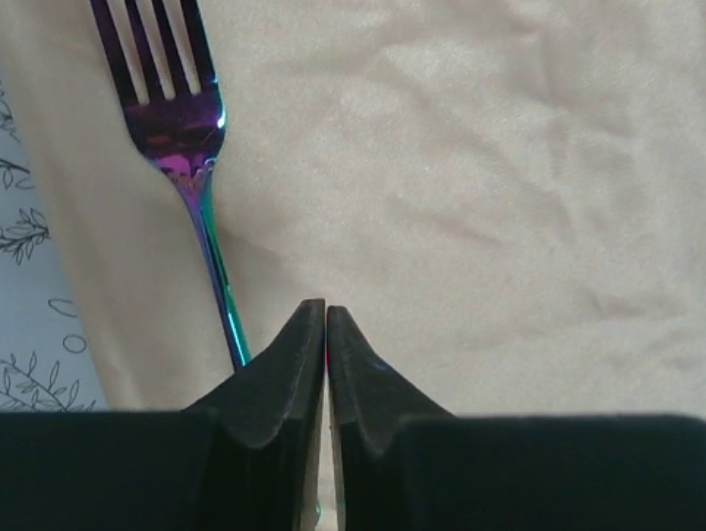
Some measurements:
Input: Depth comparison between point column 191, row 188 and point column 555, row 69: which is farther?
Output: Point column 555, row 69
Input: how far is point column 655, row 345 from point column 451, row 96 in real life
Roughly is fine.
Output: 13 centimeters
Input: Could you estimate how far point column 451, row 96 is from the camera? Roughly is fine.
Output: 18 centimeters
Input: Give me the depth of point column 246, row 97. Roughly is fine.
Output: 16 centimeters
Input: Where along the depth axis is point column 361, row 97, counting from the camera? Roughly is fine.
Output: 17 centimeters
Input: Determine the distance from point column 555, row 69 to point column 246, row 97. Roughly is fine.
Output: 10 centimeters
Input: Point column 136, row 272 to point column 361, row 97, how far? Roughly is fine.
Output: 8 centimeters
